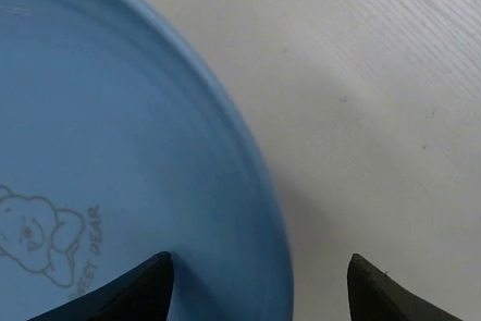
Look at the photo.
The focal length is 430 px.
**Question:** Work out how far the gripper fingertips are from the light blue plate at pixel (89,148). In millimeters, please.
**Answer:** 72

